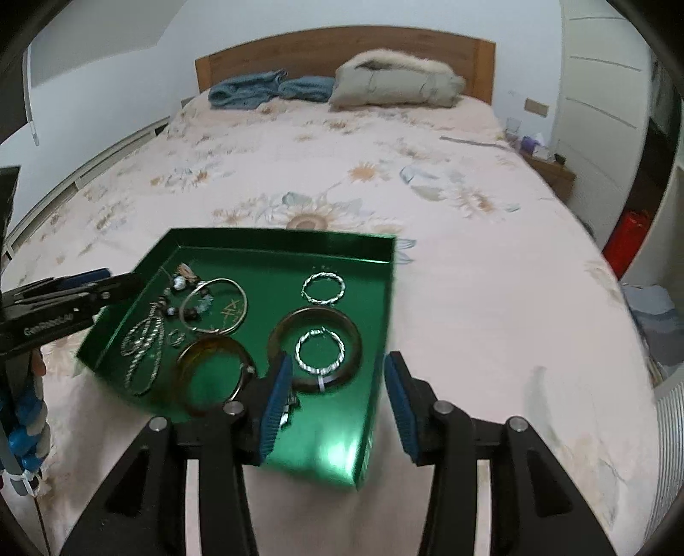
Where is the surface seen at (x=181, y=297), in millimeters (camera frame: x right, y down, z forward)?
(-174, 10, 253)

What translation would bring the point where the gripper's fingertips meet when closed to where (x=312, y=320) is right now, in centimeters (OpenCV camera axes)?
(-2.4, -0.8, 9.5)

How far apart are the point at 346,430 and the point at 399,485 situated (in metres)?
0.054

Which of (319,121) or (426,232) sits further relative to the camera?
(319,121)

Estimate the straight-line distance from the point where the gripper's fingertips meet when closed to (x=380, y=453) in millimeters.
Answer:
79

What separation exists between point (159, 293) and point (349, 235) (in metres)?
0.233

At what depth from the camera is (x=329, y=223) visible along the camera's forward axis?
316 millimetres

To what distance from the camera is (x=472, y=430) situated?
0.204 feet

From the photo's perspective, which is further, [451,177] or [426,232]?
[451,177]

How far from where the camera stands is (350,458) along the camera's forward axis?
14.7 cm

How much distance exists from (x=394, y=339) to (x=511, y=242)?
23.1cm

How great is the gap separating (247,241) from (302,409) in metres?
0.203

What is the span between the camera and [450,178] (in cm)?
43.1

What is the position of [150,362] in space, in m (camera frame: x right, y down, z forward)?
(-0.182, 0.071, 0.198)

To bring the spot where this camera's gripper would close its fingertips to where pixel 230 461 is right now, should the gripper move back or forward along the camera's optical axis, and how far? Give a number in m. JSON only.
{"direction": "back", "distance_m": 0.077}

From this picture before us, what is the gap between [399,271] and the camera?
0.262 meters

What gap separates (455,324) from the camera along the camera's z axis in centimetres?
21.4

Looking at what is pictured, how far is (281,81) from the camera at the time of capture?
3.205 feet

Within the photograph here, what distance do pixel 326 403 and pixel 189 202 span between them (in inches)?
16.89

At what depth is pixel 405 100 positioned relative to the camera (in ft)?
2.647

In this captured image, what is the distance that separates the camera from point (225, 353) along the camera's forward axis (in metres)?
0.206

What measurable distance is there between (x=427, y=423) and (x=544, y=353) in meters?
0.194

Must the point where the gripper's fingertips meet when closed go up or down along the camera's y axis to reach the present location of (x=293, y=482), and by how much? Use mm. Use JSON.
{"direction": "down", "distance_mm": 91}

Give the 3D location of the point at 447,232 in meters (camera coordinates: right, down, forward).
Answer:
(0.138, -0.070, 0.310)

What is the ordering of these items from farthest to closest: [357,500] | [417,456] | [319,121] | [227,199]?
[319,121] > [227,199] > [357,500] > [417,456]

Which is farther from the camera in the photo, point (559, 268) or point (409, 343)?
point (559, 268)

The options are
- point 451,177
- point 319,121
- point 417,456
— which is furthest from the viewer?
point 319,121
